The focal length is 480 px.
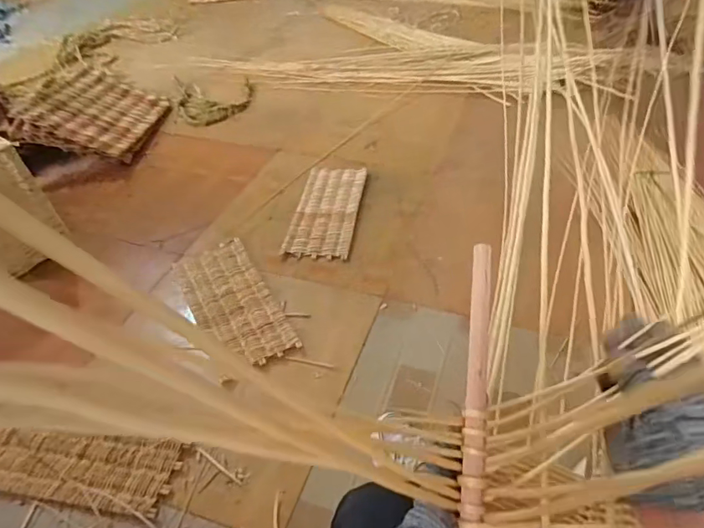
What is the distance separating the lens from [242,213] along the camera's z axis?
155.5 centimetres

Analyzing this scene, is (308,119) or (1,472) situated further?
(308,119)

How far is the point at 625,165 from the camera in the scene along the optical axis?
1.520 metres

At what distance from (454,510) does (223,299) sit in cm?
101.5

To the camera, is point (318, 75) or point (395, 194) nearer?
point (395, 194)

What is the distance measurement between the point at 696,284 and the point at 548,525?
3.694 ft

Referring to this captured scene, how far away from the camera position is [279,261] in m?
1.378

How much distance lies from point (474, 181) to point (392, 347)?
80.3 centimetres

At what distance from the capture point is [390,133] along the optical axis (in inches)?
74.23

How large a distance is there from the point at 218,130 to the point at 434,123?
0.892 m

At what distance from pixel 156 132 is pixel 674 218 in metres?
1.902

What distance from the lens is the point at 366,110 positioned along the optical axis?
6.685ft

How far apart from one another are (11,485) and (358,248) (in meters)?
0.937

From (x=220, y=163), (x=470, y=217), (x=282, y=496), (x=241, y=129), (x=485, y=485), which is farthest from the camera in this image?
(x=241, y=129)

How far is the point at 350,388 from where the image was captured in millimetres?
1033

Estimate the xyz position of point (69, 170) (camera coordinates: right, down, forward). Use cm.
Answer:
(-103.8, -34.5, 183.7)

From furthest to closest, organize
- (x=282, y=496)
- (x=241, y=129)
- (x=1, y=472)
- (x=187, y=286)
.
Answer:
(x=241, y=129), (x=187, y=286), (x=1, y=472), (x=282, y=496)

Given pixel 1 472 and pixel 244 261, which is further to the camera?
pixel 244 261

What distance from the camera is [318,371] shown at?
1062 millimetres

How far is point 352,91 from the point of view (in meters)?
2.240

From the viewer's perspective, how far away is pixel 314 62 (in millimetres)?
2497

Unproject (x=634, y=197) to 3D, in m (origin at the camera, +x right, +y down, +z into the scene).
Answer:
(0.877, -0.209, 1.433)

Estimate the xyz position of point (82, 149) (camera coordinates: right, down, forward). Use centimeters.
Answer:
(-97.9, -41.7, 181.2)
